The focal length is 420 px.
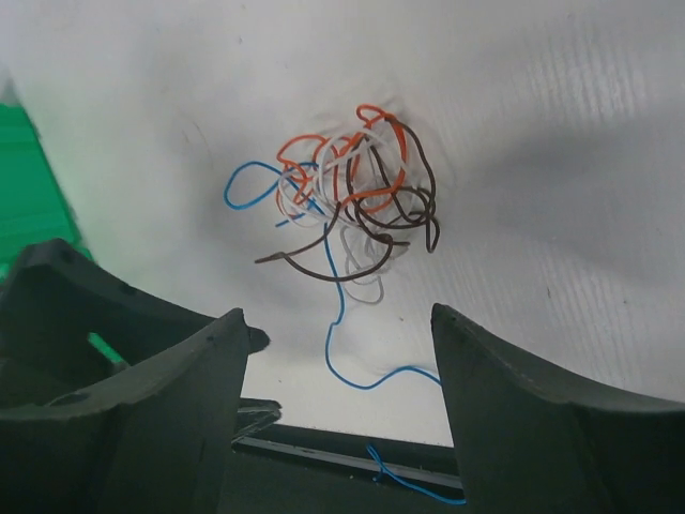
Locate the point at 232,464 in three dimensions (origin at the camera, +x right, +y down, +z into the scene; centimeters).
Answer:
(-11.1, 20.1, 41.5)

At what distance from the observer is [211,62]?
0.250m

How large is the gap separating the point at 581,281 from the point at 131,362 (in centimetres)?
23.0

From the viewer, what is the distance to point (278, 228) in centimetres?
26.4

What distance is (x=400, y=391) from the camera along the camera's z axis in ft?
0.818

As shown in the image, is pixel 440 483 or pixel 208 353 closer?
pixel 208 353

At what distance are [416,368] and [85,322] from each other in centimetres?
17.6

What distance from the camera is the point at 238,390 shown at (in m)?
0.131

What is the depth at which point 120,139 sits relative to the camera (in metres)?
0.338

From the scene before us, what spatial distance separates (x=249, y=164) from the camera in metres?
0.260

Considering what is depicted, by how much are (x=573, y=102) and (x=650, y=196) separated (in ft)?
0.142

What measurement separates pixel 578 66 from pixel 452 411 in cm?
12.6

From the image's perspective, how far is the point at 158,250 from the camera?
361 mm

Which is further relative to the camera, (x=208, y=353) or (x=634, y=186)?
(x=634, y=186)

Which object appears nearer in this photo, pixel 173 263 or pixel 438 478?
pixel 438 478

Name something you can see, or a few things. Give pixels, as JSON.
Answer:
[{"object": "cables", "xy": [348, 187]}]

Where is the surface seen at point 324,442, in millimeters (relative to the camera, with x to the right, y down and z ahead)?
(-14, 137, 317)

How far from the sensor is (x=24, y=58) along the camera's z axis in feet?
1.284
